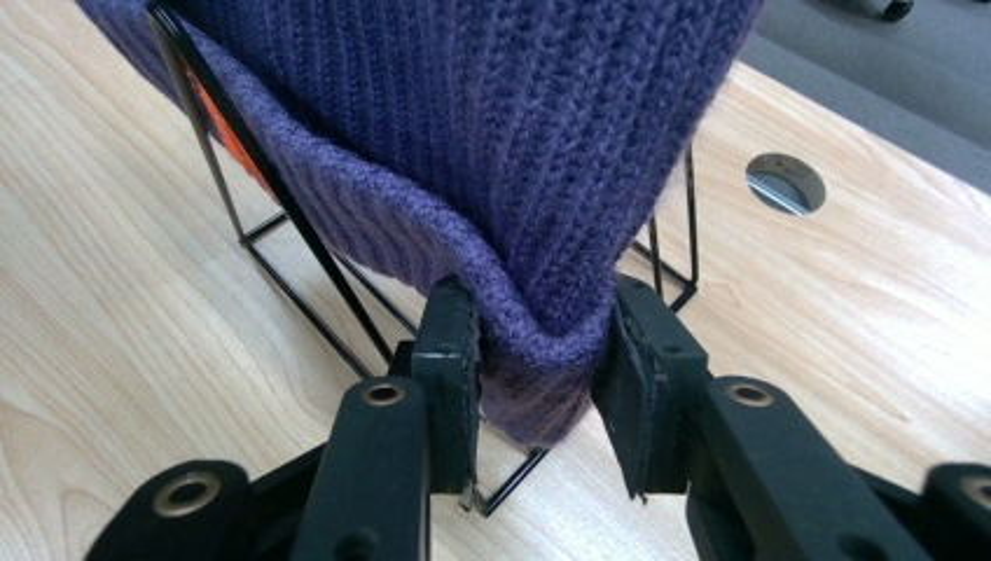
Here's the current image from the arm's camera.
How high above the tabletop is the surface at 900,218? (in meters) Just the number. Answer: 0.000
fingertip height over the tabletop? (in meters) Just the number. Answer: 0.135
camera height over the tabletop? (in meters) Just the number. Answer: 0.236
